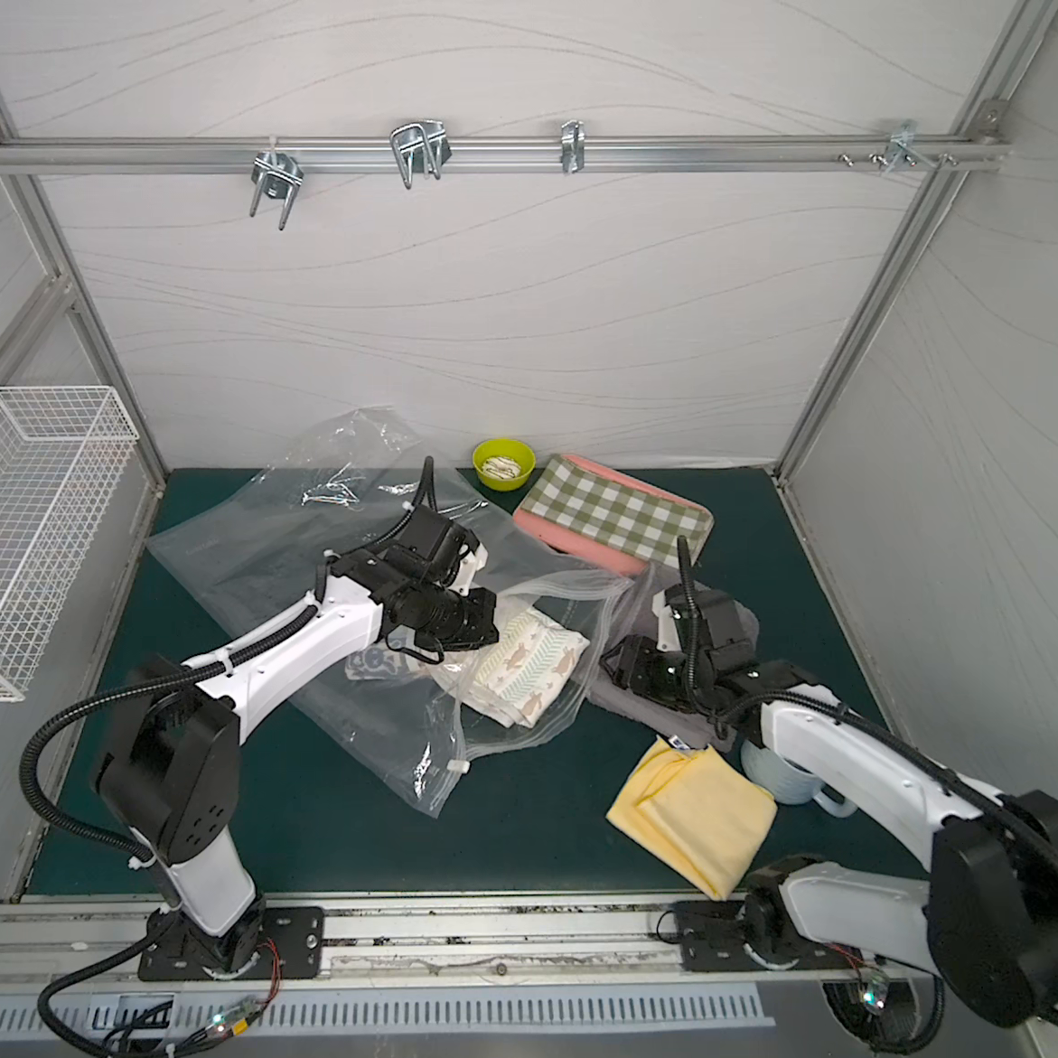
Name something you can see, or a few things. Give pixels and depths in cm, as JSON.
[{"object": "yellow folded towel", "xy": [699, 811], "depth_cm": 84.0}, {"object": "metal hook bracket", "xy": [899, 142], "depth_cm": 78.0}, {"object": "small metal bracket", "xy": [572, 151], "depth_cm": 79.5}, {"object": "metal u-bolt hook", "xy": [417, 147], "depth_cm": 78.8}, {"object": "metal u-bolt clamp", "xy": [275, 173], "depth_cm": 80.2}, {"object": "white slotted cable duct", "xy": [279, 1009], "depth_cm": 71.7}]
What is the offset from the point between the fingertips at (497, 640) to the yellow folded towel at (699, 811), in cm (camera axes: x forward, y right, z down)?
-0.9, 25.7, 21.7
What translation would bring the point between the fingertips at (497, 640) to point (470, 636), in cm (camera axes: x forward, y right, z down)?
-9.7, -3.8, -2.0
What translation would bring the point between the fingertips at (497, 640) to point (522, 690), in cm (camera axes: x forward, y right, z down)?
6.4, 4.0, 8.0
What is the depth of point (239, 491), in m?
1.178
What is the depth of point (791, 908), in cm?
64.2
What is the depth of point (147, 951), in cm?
74.4
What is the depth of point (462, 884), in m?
0.793
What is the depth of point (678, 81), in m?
0.782
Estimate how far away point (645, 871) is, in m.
0.806
